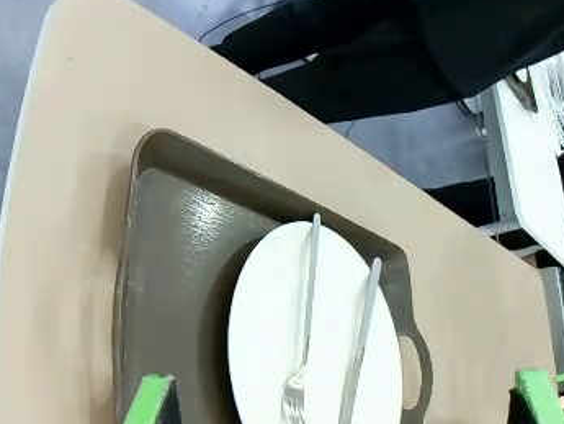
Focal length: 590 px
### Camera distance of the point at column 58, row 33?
Around 40.9 cm.

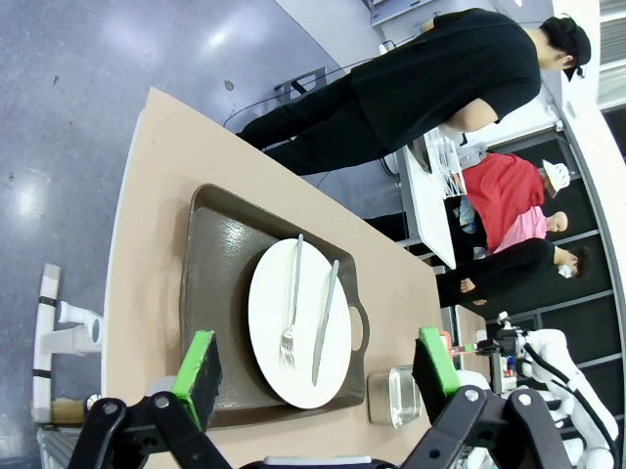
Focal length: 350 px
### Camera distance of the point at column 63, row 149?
Around 103.1 cm.

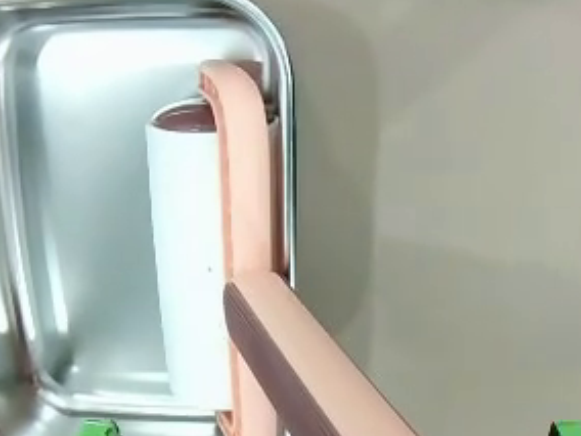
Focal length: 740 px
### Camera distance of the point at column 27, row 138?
Around 27.8 cm.

